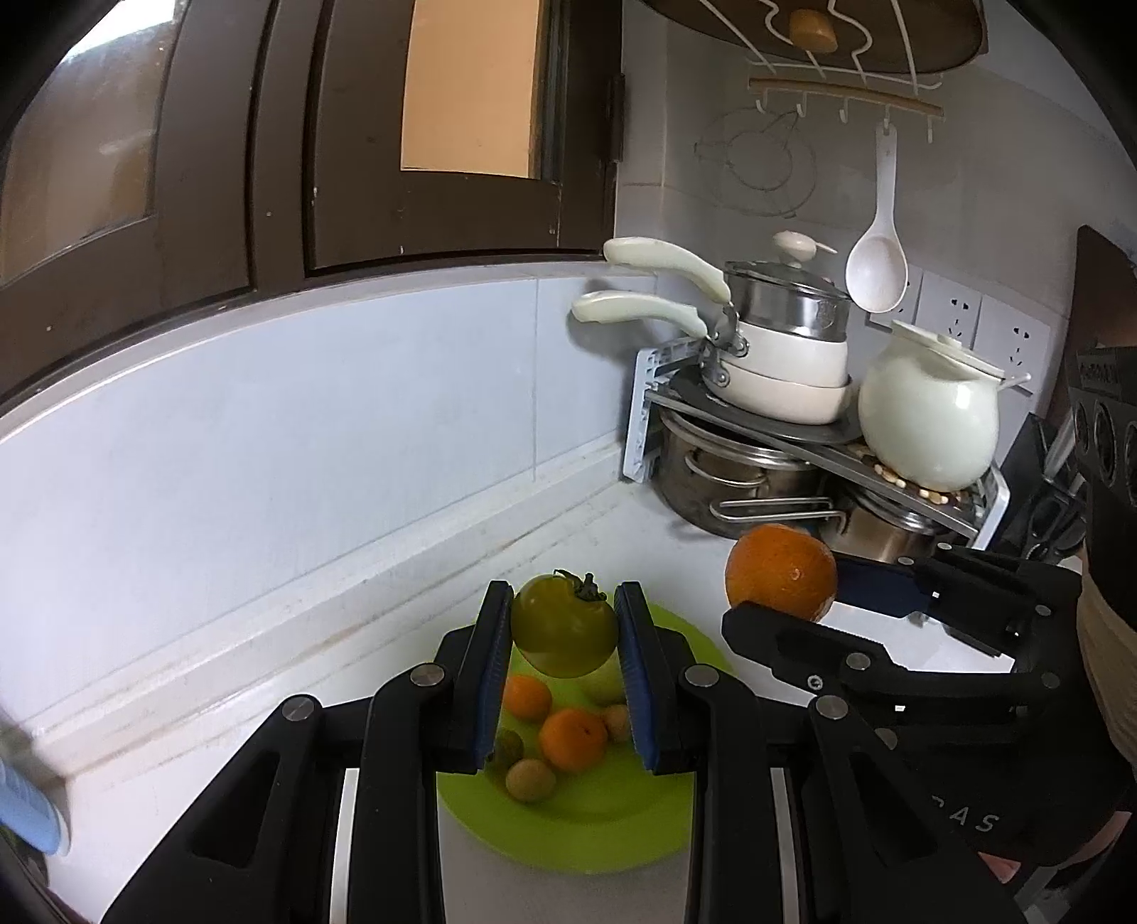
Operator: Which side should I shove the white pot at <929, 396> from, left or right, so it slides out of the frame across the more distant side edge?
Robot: right
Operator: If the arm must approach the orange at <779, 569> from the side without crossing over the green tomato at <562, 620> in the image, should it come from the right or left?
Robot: right
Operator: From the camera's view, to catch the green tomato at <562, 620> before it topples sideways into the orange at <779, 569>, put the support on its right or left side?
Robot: right
